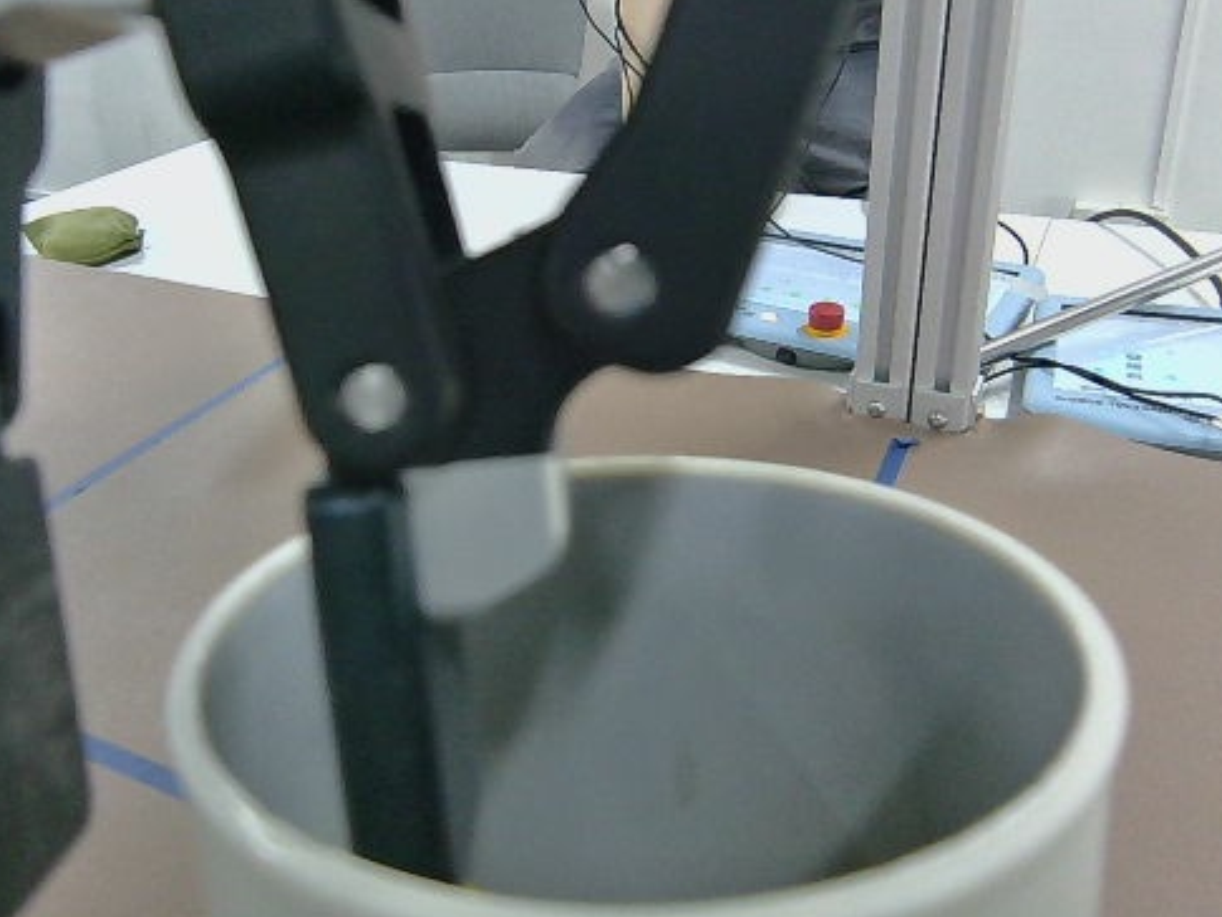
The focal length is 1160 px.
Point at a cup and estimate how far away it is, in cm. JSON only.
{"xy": [799, 716], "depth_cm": 14.2}
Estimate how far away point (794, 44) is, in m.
0.086
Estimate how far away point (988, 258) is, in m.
0.592
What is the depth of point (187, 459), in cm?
66.3
